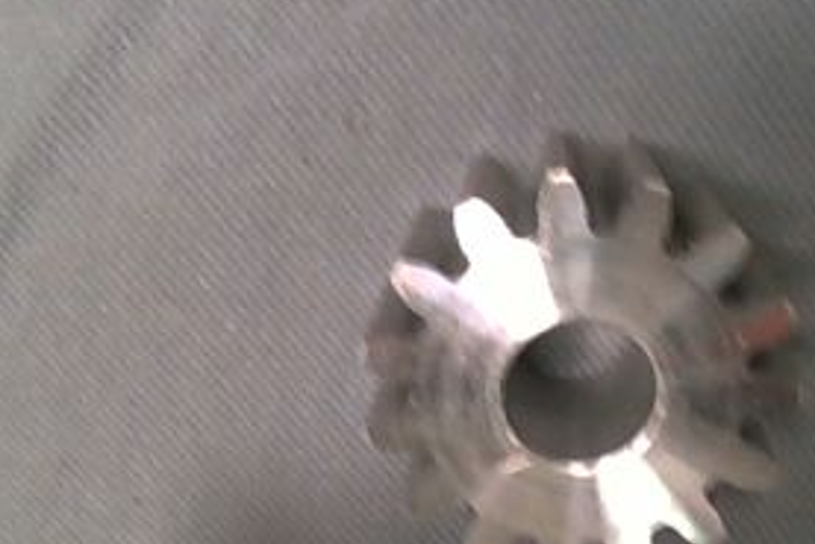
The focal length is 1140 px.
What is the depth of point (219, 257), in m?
0.130
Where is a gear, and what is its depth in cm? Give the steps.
Position in the image: (572, 386)
Opposite edges: (428, 218), (711, 501)
Apparent span = √((711 - 428)² + (501 - 218)²) = 400 px
Physical span ≈ 4.5 cm
Depth = focal length · physical span / apparent span = 1140 · 4.5 / 400 = 12.8 cm
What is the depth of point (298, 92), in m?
0.123
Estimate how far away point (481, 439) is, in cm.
11.1
